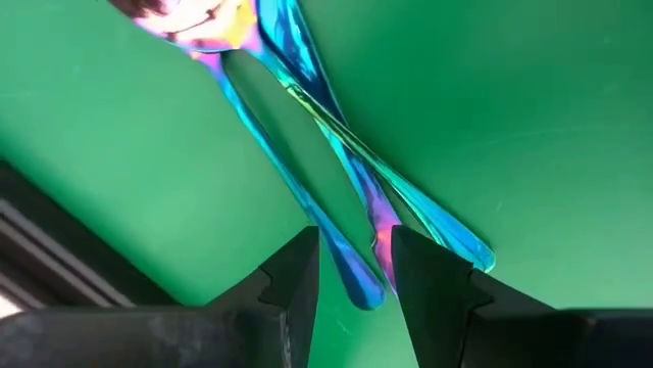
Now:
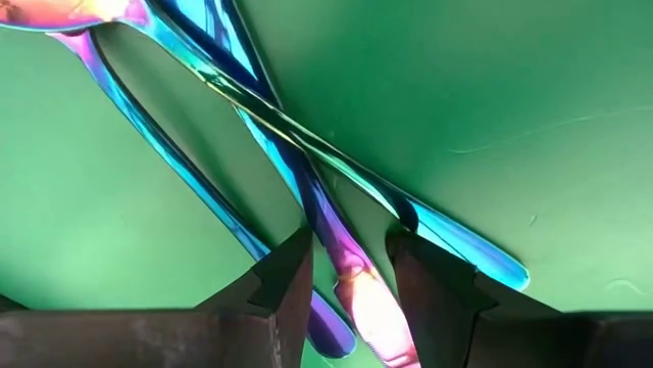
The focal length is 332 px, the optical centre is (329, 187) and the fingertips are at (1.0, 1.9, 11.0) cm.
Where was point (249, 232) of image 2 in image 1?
[316, 207]
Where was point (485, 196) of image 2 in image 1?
[463, 186]
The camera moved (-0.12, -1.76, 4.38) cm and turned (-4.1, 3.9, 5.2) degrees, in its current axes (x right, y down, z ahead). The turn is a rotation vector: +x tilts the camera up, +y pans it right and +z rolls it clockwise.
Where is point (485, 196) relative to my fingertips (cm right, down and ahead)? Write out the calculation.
Same point in image 1: (463, 186)
Lens distortion: small
With the camera's turn undone = (463, 186) rotated by (4.1, -3.9, -5.2) degrees = (436, 152)
Parallax in x = 436 − 485 = -49 px
Pixels from centre = 436 − 329 = 107 px
Depth = (focal length × move right − pixels from centre × move ahead) ÷ parallax = (332 × (-0.12) − 107 × 4.38) ÷ (-49) = (-39.84 − 468.66) ÷ (-49) = -508.5 ÷ (-49) = 10.4 cm
Right of the camera = (x − centre x) × depth ÷ focal length = (485 − 329) × 10.4 ÷ 332 = 4.9 cm
Down from the camera = (y − centre y) × depth ÷ focal length = (196 − 187) × 10.4 ÷ 332 = 0.3 cm
Offset = (right, down, depth) − fingertips = (4.9, 0.3, 10.4) − (1.0, 1.9, 11.0) = (3.9, -1.6, -0.6) cm
If I closed now, would that point be between the fingertips? maybe
